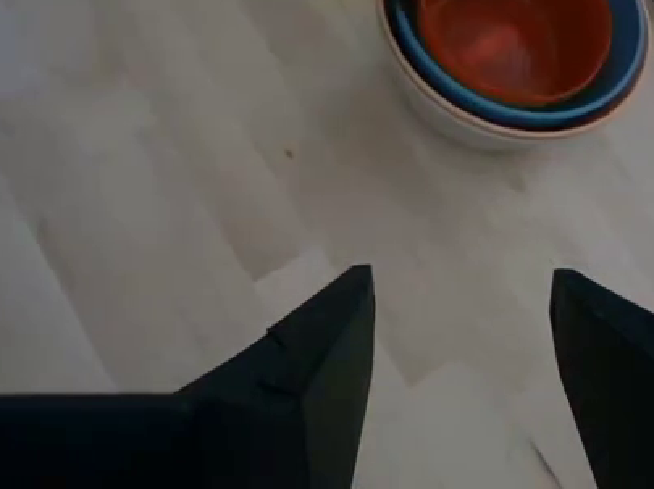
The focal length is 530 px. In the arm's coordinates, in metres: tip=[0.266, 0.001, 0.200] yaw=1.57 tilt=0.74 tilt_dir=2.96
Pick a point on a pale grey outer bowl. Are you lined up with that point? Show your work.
Pale grey outer bowl: pixel (443, 110)
Spot straight below the gripper: (366, 359)
Error right in the image ≈ 0.033 m
Error up in the image ≈ 0.128 m
Image right, in the arm's axes = (cos(yaw), sin(yaw)) = (cos(1.57), sin(1.57)) = (0.001, 1.000)
Image up, in the arm's axes = (-sin(yaw), cos(yaw)) = (-1.000, 0.001)
Move = error right · image right + error up · image up = 0.033 · (0.001, 1.000) + 0.128 · (-1.000, 0.001) = (-0.128, 0.033) m
Goal = tip + move = (0.266, 0.001) + (-0.128, 0.033) = (0.138, 0.034) m
Length of the move = √((-0.128)² + 0.033²) = 0.132 m
Lined up (within 0.02 m)? 0.132 ≥ 0.02, so no
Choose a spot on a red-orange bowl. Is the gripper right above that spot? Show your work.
Red-orange bowl: pixel (515, 13)
Spot straight below the gripper: (366, 359)
Error right in the image ≈ 0.094 m
Error up in the image ≈ 0.230 m
Image right, in the arm's axes = (cos(yaw), sin(yaw)) = (cos(1.57), sin(1.57)) = (0.001, 1.000)
Image up, in the arm's axes = (-sin(yaw), cos(yaw)) = (-1.000, 0.001)
Move = error right · image right + error up · image up = 0.094 · (0.001, 1.000) + 0.230 · (-1.000, 0.001) = (-0.230, 0.094) m
Goal = tip + move = (0.266, 0.001) + (-0.230, 0.094) = (0.036, 0.095) m
Length of the move = √((-0.230)² + 0.094²) = 0.248 m
Lined up (within 0.02 m)? 0.248 ≥ 0.02, so no
